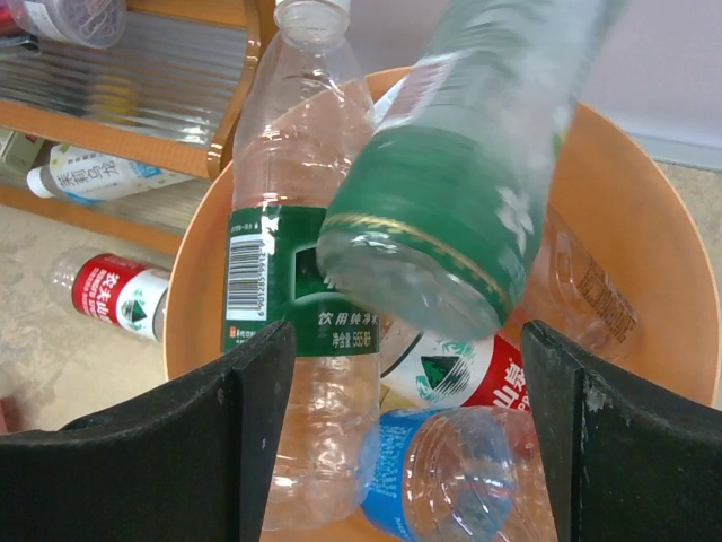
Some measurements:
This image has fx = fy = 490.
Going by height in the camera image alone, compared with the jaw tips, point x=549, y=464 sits lower.
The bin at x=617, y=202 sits 229 millimetres from the camera.
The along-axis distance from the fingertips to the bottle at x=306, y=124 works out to 83 millimetres.
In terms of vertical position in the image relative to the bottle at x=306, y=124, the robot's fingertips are further down.
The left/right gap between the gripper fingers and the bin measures 98 millimetres right.
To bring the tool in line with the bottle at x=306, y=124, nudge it left.
